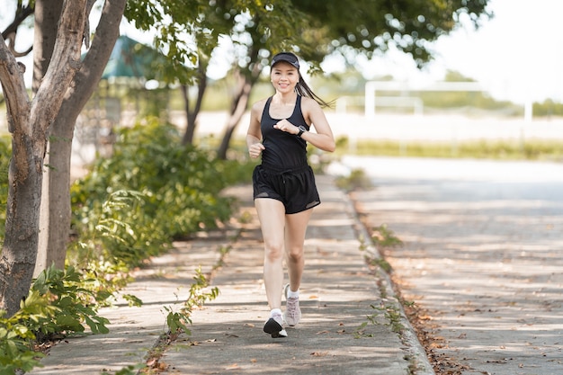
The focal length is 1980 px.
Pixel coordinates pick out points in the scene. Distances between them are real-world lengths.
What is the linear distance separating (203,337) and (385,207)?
931 inches

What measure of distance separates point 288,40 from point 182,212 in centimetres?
602

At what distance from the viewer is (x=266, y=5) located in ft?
61.7

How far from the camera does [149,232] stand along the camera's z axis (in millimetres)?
22187

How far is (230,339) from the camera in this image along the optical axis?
13.3 metres

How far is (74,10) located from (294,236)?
2.36m

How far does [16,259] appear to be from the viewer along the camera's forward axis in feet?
42.4

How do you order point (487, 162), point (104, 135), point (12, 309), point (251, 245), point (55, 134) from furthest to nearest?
point (487, 162), point (104, 135), point (251, 245), point (55, 134), point (12, 309)

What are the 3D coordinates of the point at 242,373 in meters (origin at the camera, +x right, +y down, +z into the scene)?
(-0.23, 1.07, 11.42)

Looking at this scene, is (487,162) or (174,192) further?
(487,162)

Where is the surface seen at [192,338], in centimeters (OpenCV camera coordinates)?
(-60, 101, 1328)

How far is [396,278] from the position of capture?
20.6 m

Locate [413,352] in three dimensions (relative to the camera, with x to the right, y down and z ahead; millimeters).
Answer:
(835, 1043, 12562)

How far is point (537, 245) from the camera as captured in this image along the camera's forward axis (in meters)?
25.6

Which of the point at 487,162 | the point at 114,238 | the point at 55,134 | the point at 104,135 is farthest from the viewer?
the point at 487,162

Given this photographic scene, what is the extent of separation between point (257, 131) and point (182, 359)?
8.46 feet

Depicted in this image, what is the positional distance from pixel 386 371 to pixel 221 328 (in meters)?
2.73

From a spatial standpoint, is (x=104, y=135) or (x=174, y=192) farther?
(x=104, y=135)

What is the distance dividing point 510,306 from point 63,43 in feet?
19.1

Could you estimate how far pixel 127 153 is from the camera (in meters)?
25.5

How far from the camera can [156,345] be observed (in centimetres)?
1286

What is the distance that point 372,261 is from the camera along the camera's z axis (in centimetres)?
2147
